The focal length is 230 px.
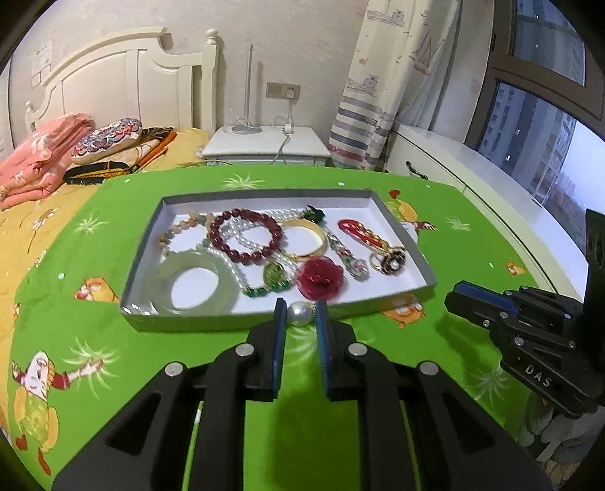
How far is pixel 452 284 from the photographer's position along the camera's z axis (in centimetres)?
24.7

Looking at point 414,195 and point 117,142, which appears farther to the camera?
point 117,142

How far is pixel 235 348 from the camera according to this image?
8.0cm

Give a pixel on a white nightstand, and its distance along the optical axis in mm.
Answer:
(264,145), 896 mm

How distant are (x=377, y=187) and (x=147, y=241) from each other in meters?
0.37

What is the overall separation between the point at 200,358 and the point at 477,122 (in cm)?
119.9

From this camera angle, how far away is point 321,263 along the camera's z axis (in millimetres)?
217

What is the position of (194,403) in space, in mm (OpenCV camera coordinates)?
(-39, 56, 65)

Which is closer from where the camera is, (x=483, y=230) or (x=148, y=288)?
(x=148, y=288)

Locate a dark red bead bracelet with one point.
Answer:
[215,236]

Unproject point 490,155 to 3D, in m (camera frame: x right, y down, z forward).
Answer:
(0.827, -0.411, 0.709)

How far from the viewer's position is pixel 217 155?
83.2 cm

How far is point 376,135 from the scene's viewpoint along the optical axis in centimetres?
74.8

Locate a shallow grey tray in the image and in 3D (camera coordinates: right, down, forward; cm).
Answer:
[242,323], at (-4.6, 5.8, 17.1)

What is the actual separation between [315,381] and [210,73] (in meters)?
1.26

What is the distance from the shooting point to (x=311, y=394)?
15.1 cm

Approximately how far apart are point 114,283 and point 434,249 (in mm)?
403

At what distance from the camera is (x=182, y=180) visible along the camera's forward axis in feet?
1.13

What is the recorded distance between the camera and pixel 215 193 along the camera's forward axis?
0.27m

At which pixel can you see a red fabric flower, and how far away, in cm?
[319,278], 20.8 cm

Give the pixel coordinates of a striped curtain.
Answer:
[374, 113]

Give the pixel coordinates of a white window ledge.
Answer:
(491, 178)

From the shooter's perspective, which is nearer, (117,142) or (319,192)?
(319,192)
